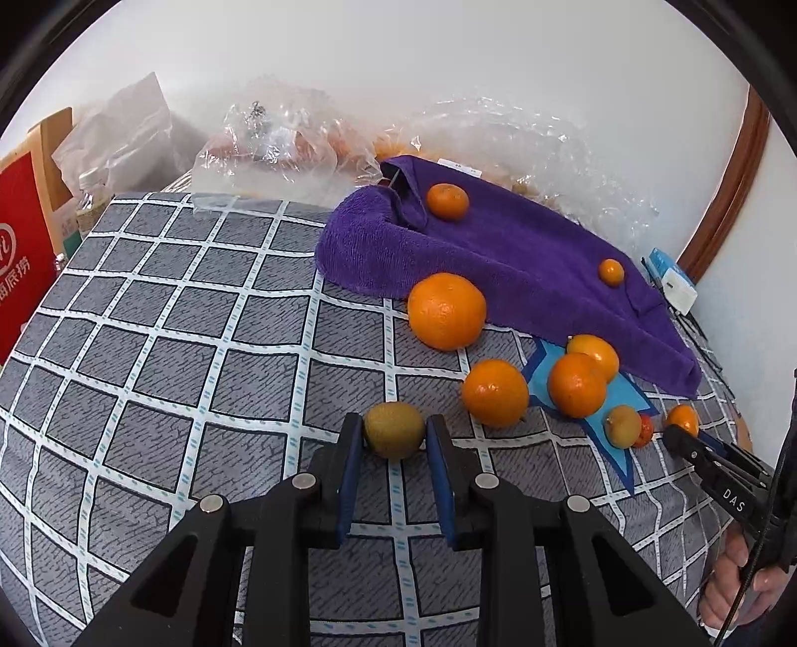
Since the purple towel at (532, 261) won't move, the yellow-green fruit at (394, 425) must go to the right in the image to meet it.
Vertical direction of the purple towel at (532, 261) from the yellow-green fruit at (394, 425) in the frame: up
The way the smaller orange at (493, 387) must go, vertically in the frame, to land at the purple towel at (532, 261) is up.
